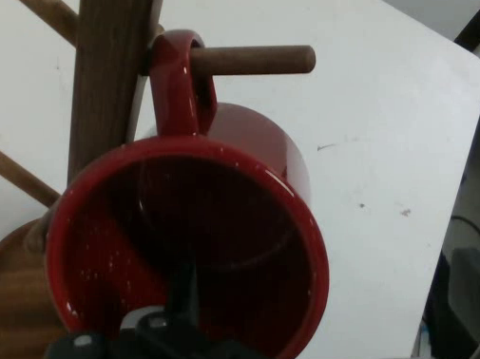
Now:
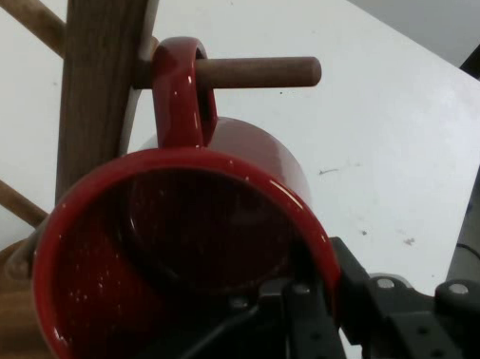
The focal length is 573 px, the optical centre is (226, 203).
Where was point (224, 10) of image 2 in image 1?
out of view
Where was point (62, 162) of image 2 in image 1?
[74, 145]
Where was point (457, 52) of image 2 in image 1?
[452, 25]
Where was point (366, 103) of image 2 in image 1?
[361, 79]
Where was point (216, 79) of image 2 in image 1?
[215, 66]
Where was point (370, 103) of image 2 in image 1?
[365, 79]
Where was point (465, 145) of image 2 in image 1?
[459, 118]
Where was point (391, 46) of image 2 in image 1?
[385, 21]
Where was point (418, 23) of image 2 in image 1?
out of view
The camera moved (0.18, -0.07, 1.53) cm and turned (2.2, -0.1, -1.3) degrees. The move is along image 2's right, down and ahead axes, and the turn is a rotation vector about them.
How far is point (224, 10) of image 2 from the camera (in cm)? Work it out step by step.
In image 1: out of view, so can't triangulate
Depth by eye ≈ 64.4 cm
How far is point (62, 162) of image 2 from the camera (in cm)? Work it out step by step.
In image 1: (74, 145)
Lens distortion: small
Without the rotation = (74, 145) rotated by (-2.2, 0.1, 1.3) degrees = (77, 164)
Parallax in x = 77 - 62 = 15 px
Pixels from centre = 77 - 226 = -149 px
Depth = (focal length · move right - pixels from centre · move ahead) / parallax = (573 · 0.18 - (-149) · 1.53) / 15 = (103.14 - (-227.97)) / 15 = 331.11 / 15 = 22.1 cm
